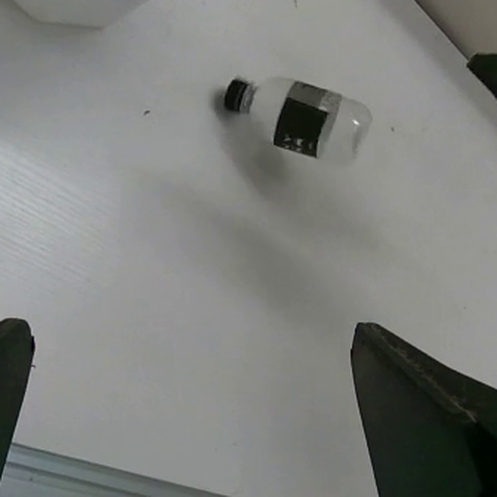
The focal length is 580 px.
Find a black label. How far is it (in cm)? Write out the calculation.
Pixel: (301, 123)
Edges: (294, 150), (307, 106)
Span in pixels = sqrt((307 - 294)**2 + (150 - 106)**2) = 46 px
Real span ~ 4.0 cm
Depth = focal length * real span / span in pixels = 580 * 4.0 / 46 = 50.4 cm
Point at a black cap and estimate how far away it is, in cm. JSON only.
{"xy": [238, 86], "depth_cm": 56.4}
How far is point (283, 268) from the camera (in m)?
0.598
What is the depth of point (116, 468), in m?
0.462
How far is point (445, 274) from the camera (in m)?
0.782
